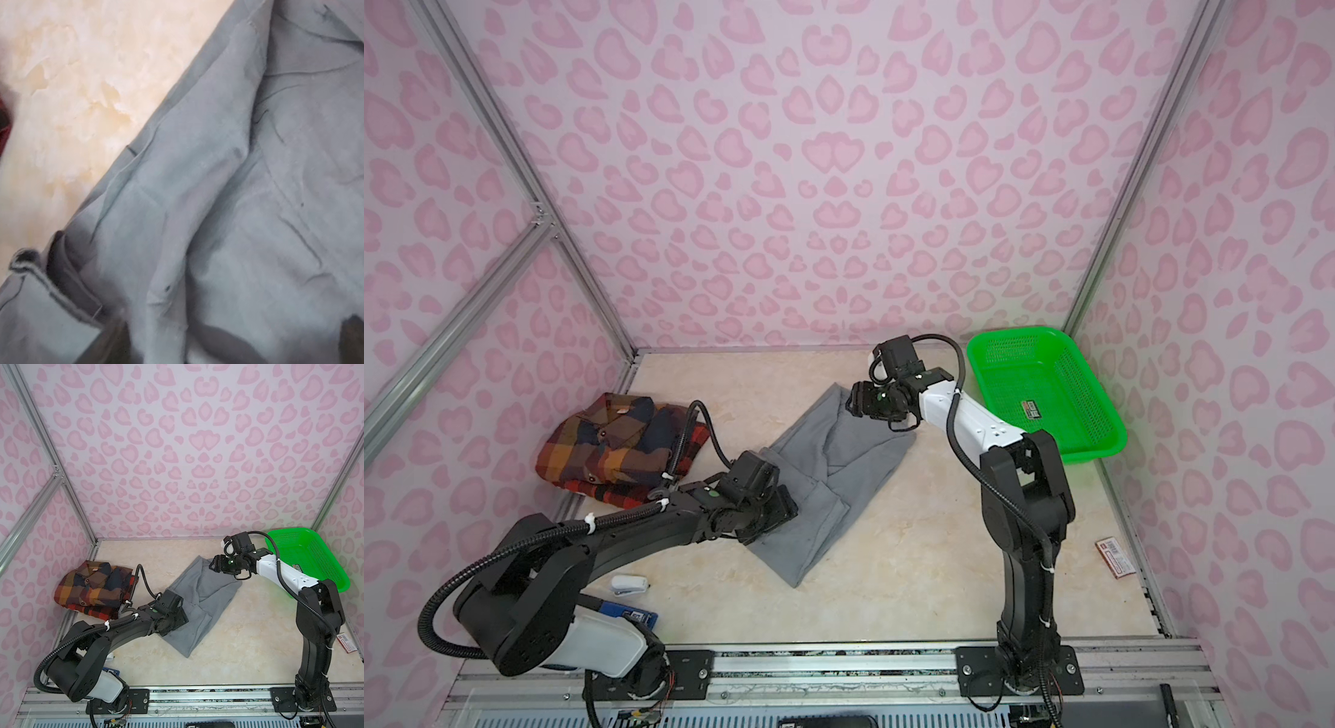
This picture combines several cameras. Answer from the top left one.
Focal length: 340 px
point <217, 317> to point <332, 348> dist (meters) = 0.074
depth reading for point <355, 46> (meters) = 0.180
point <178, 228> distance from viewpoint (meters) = 0.231
